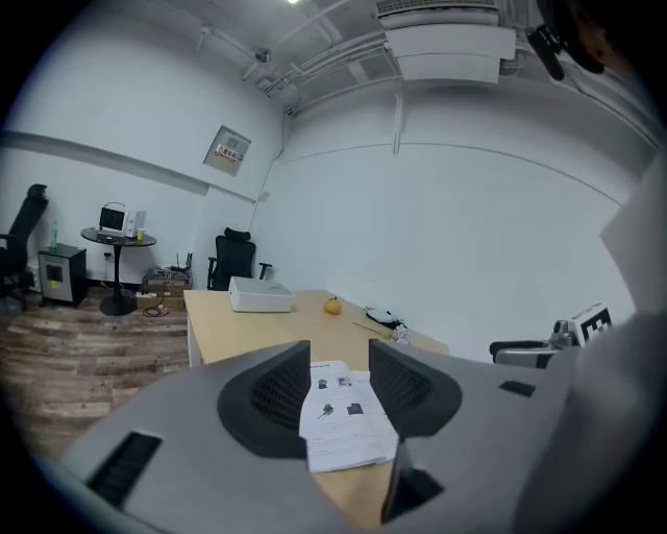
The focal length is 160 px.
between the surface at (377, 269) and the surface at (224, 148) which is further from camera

The surface at (224, 148)

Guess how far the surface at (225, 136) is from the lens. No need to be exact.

1.4m

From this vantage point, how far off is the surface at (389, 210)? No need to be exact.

1.1m

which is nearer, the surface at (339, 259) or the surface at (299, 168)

The surface at (339, 259)

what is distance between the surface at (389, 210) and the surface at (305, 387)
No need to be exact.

1.2m

